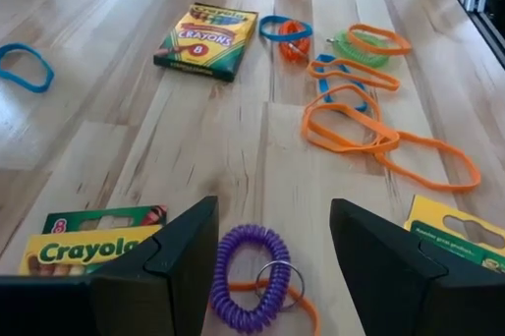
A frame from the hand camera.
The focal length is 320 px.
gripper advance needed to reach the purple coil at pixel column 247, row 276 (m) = 0.04
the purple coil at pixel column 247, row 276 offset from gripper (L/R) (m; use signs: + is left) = 0.01
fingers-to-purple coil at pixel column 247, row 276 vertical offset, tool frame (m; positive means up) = -0.06
